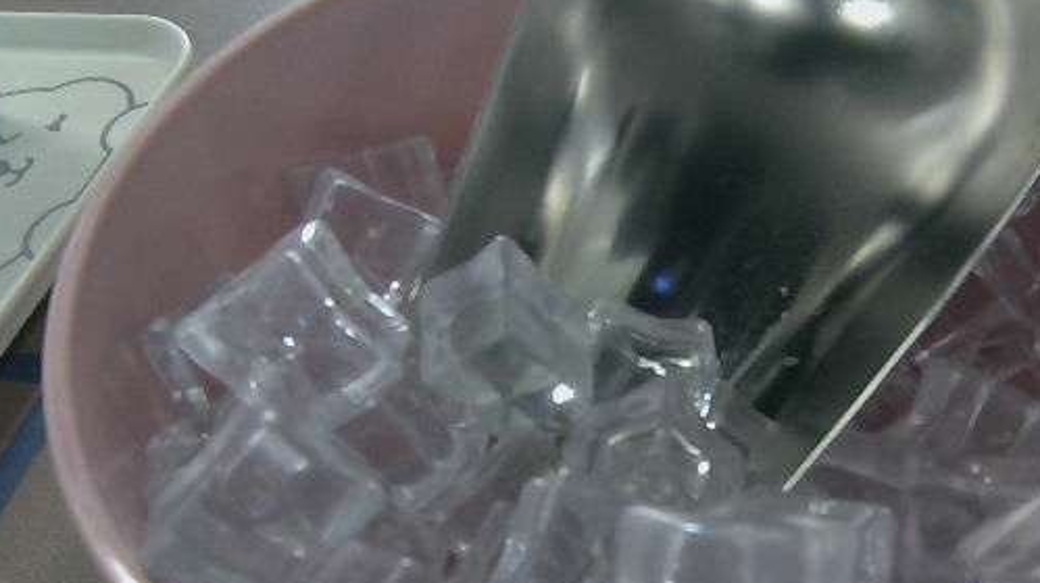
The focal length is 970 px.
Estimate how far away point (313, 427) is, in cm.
14.2
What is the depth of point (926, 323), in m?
0.180
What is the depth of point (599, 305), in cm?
18.9
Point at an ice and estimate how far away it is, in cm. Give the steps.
Location: (507, 342)
Endpoints: (434, 278), (575, 414)
Size in the image = sqrt((575 - 434)**2 + (414 - 278)**2) = 196 px
True size ~ 3.5 cm
Distance = focal length * true size / size in the image = 970 * 3.5 / 196 = 17.3 cm
